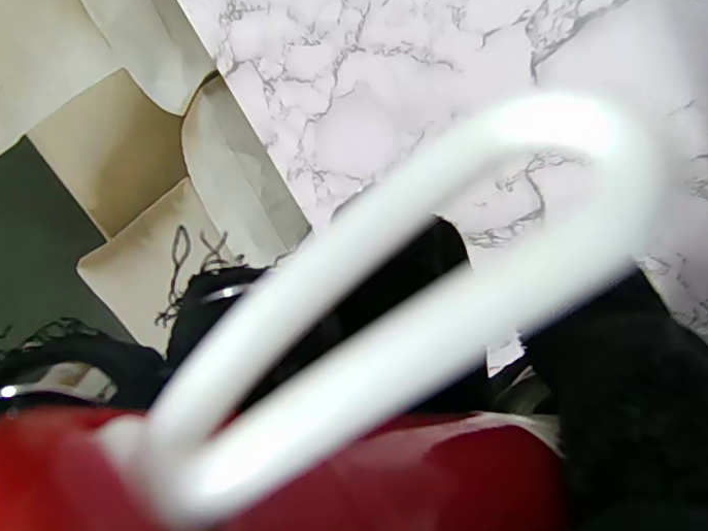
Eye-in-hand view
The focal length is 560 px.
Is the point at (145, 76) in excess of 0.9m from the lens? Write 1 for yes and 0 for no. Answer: 0
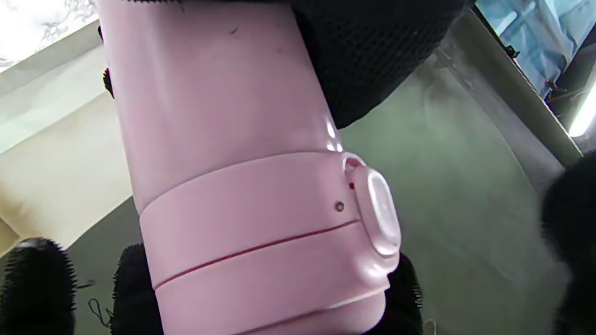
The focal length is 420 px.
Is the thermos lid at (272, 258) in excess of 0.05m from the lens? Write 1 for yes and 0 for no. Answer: 1
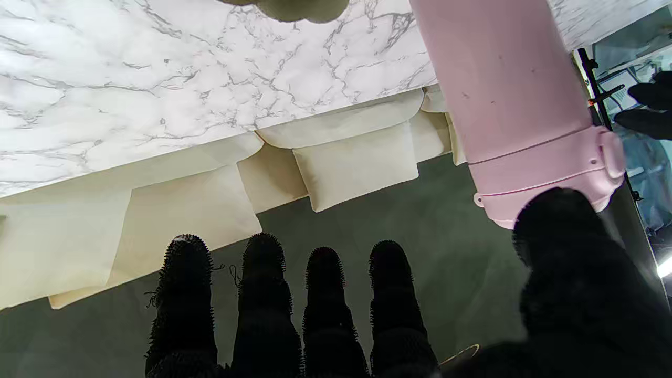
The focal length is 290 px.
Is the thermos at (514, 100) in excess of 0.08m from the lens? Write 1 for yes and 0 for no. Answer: 1
